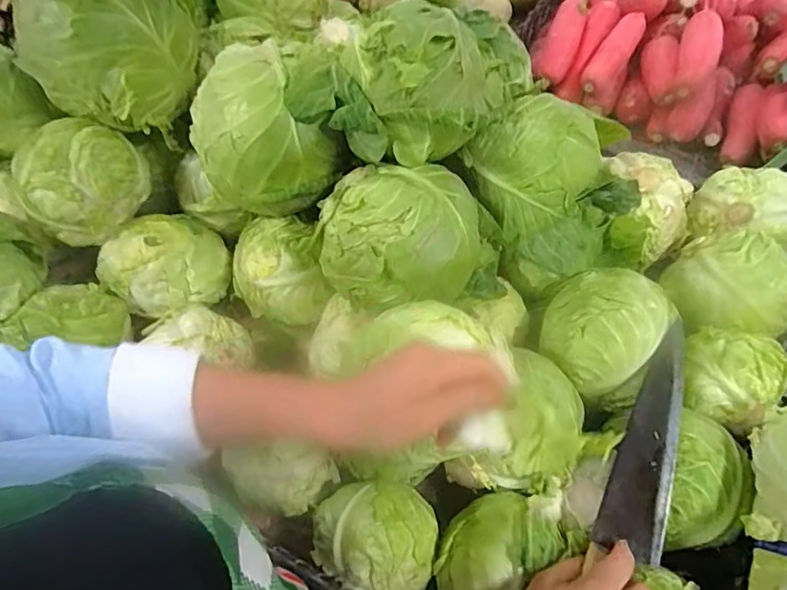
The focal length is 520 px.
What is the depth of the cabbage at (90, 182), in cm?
60.2
